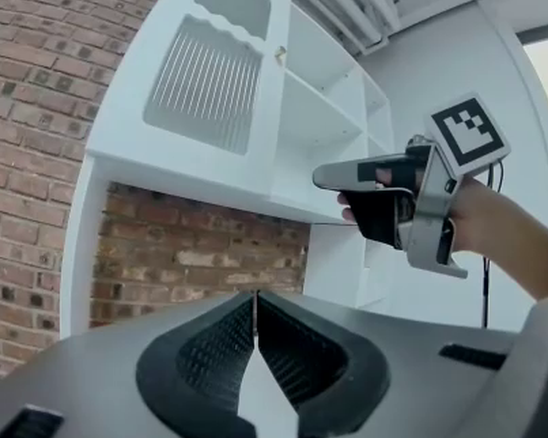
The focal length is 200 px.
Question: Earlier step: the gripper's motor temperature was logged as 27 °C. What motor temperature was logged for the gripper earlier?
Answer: The gripper's motor temperature was logged as 27 °C.

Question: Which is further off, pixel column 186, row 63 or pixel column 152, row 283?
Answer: Pixel column 152, row 283

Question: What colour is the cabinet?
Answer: The cabinet is white.

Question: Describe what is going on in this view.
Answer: A wrist or hand-held gripper camera looks up at a white cabinet with shelves standing in front of a brick wall. On the right, a person's hand is holding another gripper device with a square black-and-white marker on it. The black gripper fingers of the camera's own device are at the bottom of the view.

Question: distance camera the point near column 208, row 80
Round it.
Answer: Approx. 0.29 m

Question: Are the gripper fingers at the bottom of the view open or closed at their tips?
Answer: Closed at the tips

